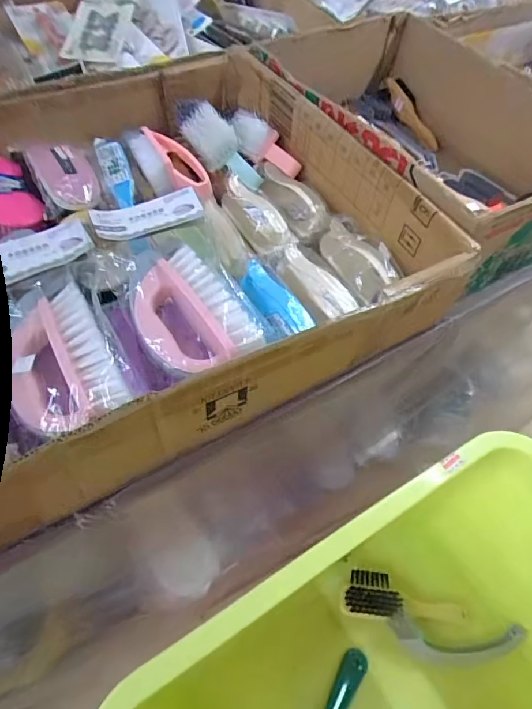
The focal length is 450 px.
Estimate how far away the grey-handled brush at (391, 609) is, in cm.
59.1
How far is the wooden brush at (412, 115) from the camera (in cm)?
80.3
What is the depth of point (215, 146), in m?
0.616
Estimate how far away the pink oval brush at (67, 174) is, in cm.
55.7
